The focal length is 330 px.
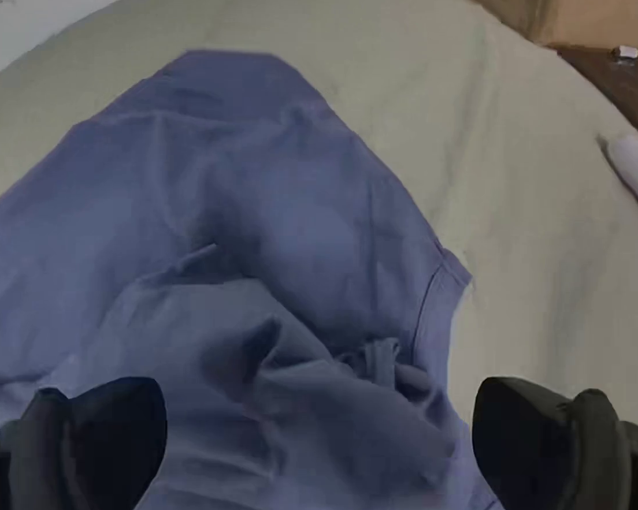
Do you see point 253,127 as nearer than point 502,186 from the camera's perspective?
No

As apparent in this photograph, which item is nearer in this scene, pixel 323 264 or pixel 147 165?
pixel 323 264

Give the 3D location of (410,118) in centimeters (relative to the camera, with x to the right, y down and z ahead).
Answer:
(6.6, -9.7, 21.6)

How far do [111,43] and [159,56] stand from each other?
17.6 centimetres

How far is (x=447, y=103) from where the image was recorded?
0.723ft

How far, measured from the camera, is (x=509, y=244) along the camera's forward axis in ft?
0.55

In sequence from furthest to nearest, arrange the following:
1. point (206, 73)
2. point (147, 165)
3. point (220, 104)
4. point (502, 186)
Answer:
point (206, 73)
point (220, 104)
point (147, 165)
point (502, 186)

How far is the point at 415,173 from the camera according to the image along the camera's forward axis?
19.4 centimetres

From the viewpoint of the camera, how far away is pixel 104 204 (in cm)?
23.8

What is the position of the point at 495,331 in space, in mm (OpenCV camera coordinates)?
(89, 39, 148)

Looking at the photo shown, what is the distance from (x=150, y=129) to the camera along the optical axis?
26.5 cm

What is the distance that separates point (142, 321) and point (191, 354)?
44 millimetres

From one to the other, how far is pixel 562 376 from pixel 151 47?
20.12 inches

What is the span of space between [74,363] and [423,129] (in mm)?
303

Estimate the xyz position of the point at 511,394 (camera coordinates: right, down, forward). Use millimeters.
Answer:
(67, 50, 97)

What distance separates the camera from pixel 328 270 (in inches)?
7.98

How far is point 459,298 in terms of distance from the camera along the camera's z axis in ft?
0.52

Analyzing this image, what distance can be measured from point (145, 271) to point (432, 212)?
198mm

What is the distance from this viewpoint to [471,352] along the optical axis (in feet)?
0.48

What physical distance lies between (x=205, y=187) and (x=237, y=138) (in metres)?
0.05

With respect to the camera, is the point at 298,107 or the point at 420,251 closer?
the point at 420,251

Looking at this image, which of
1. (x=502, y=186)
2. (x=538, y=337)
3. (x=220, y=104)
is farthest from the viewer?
(x=220, y=104)

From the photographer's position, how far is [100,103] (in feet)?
0.92
